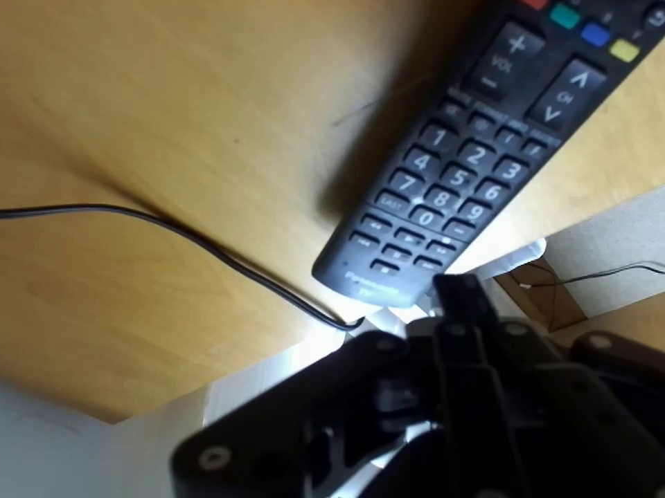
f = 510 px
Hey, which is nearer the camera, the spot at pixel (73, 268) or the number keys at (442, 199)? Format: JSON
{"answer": "number keys at (442, 199)"}
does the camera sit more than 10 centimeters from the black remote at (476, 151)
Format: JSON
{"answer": true}
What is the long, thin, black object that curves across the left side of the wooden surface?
A cable or cord
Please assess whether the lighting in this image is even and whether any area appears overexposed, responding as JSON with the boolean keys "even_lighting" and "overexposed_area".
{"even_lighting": false, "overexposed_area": true}
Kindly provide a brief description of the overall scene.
A black Panasonic remote control with numbered buttons lies on a light wooden surface, with a thin black cord to its left. The dark gripper extends into the view from the bottom, close to the lower end of the remote. Beyond the edge of the wooden surface, pale areas and another thin dark cord are visible.
